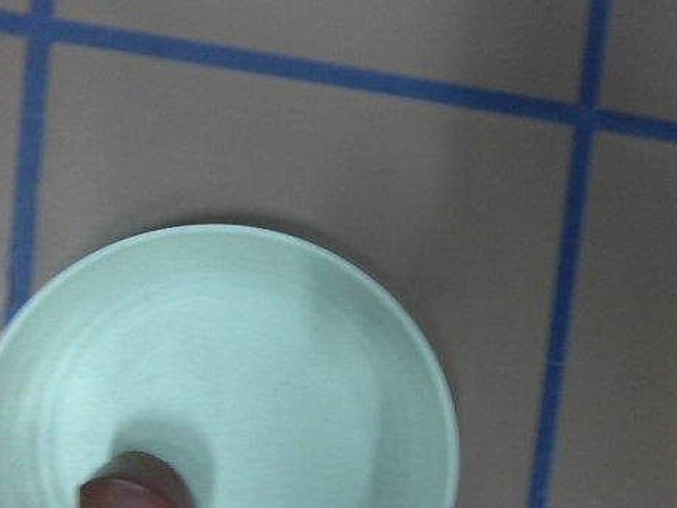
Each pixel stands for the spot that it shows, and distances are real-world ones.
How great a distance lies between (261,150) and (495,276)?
12.1 centimetres

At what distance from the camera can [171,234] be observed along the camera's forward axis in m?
0.283

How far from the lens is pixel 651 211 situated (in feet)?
1.048

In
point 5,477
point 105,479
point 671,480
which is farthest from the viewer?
point 671,480

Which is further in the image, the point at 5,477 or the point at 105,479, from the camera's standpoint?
the point at 5,477

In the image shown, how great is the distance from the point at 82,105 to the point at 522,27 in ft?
0.644

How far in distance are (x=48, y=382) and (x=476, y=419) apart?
19.1 centimetres

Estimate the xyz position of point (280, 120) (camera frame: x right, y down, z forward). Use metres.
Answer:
(-0.025, -0.058, 0.308)

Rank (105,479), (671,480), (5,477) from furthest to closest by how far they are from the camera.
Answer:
(671,480)
(5,477)
(105,479)

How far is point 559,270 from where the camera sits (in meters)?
0.318

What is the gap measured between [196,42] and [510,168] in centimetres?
14.9

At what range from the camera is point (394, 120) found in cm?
31.1

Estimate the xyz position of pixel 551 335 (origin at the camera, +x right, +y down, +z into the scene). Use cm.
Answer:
(10.2, 3.9, 31.9)

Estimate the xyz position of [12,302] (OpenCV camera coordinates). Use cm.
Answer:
(-13.9, 2.1, 30.5)

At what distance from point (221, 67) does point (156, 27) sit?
31 millimetres

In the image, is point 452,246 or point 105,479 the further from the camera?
point 452,246

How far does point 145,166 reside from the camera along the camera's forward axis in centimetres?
30.6

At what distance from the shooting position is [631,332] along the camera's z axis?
0.321 m

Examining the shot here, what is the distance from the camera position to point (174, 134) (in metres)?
0.306

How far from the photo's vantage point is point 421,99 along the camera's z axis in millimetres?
311

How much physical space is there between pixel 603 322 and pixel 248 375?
0.170m

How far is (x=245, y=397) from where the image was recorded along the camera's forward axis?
30.9cm
